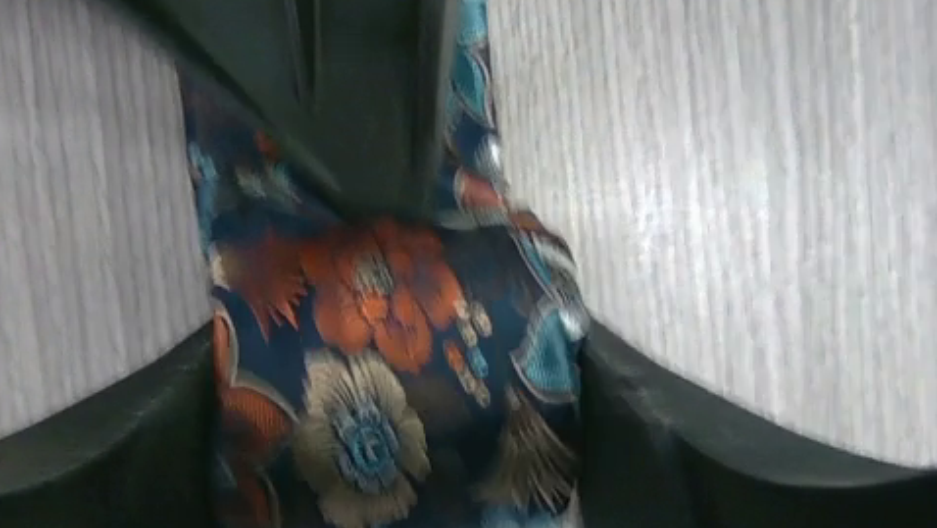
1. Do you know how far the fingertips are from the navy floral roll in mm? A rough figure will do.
29 mm.
